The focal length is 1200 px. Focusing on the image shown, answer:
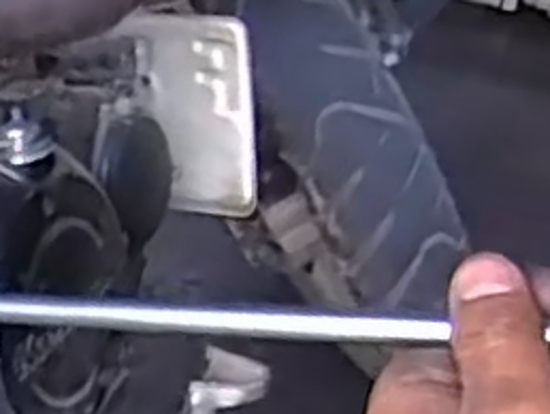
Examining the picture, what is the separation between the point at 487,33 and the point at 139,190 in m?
1.696

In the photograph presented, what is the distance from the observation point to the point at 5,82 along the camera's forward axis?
496mm

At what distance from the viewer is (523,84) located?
2.019 metres

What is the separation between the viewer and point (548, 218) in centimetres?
160.2

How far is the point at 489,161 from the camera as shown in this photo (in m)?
1.697

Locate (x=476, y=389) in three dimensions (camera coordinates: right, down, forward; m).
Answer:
(0.050, 0.045, 0.305)

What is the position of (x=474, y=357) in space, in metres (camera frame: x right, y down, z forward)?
(0.051, 0.038, 0.314)

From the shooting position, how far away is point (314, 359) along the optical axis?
1.236 meters

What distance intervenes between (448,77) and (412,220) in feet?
3.513

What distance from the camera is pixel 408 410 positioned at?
0.314 m

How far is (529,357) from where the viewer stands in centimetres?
30.6

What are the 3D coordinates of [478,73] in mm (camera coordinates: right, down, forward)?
(332, -219, 2010)

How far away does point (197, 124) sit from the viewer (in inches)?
26.21

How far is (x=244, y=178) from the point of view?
0.665m

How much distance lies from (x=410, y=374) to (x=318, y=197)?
58.9cm
